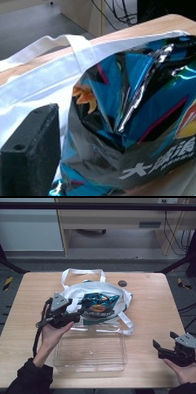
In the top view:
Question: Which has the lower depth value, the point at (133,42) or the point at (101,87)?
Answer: the point at (101,87)

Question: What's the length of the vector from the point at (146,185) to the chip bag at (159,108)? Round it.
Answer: ~13 centimeters

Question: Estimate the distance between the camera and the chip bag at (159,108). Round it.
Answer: ~13 centimeters

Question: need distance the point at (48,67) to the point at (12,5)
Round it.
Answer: ~117 centimeters

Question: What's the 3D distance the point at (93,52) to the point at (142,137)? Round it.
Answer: ~21 centimeters

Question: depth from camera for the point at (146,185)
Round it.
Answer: ~23 centimeters

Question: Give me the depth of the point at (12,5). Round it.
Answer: ~133 centimeters

